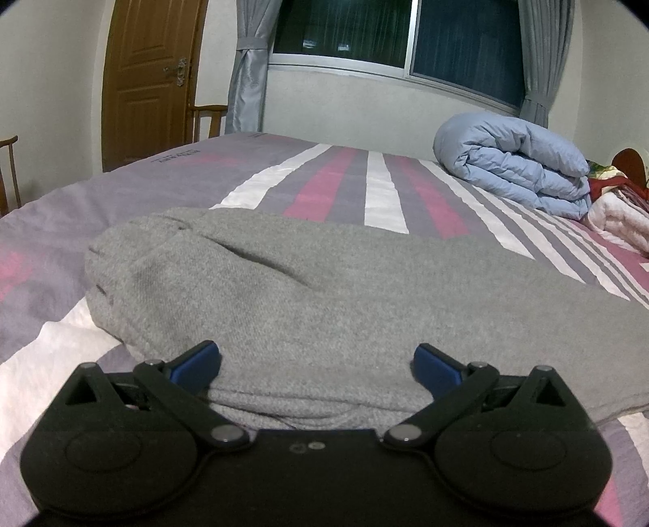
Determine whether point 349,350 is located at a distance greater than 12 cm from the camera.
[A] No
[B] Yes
B
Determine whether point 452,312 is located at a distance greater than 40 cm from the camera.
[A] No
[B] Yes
A
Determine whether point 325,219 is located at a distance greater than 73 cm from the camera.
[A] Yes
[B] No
B
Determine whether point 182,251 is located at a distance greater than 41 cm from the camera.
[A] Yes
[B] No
B
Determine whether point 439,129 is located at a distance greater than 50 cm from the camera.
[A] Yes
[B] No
A
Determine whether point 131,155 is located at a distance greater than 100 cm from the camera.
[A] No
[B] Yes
B
